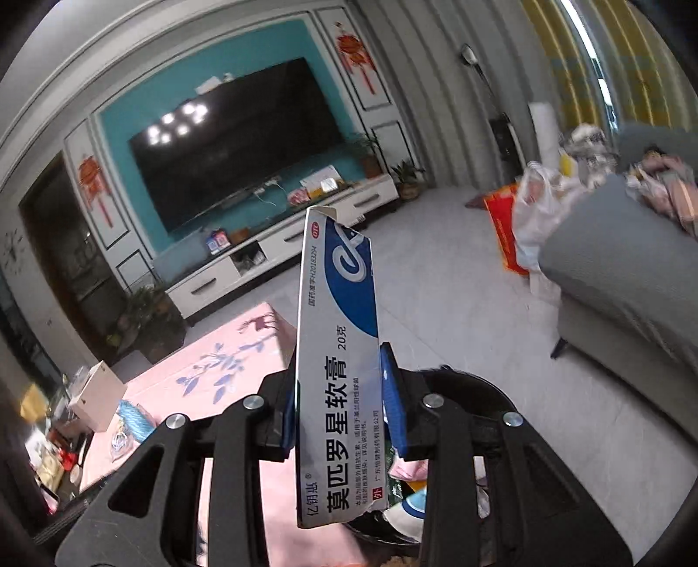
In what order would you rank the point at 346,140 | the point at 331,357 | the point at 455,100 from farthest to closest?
the point at 346,140
the point at 455,100
the point at 331,357

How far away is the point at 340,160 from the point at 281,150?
53.9 cm

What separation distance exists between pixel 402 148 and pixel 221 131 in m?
1.69

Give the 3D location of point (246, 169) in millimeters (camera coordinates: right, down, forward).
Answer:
(-809, -930, 1946)

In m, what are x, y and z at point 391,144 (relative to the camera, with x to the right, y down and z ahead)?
(0.440, -1.351, 2.333)

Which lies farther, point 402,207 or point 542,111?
point 402,207

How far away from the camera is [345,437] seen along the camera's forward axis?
86 mm

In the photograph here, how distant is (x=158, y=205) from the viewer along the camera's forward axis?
5.764 ft

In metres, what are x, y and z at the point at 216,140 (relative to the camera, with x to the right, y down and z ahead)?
(-1.045, -1.157, 1.763)

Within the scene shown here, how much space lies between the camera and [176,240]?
1942 millimetres

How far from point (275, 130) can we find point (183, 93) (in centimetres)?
95.1

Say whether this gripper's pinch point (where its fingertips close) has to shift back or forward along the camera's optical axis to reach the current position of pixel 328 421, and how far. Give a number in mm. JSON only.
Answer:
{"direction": "back", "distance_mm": 45}

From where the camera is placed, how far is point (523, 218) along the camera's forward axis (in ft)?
2.36

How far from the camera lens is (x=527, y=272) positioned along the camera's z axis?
938mm

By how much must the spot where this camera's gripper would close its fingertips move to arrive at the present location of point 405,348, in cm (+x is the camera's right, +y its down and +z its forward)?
(21.8, 20.2, 82.7)

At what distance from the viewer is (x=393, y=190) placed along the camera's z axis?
2193 millimetres

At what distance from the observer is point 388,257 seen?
163.0 centimetres

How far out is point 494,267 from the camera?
1.12m

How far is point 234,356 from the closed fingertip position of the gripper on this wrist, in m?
0.48

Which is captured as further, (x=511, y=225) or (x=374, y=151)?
(x=374, y=151)

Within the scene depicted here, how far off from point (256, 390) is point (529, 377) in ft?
2.37

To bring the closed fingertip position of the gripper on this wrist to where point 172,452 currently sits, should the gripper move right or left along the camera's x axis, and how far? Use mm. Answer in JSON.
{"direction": "left", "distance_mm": 47}

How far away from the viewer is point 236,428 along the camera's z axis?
2.48 inches

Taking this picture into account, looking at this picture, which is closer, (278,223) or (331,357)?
(331,357)

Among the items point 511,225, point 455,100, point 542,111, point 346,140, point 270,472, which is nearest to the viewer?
point 270,472

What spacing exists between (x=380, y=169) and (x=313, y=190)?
0.64 meters

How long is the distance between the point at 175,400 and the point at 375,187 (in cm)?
207.4
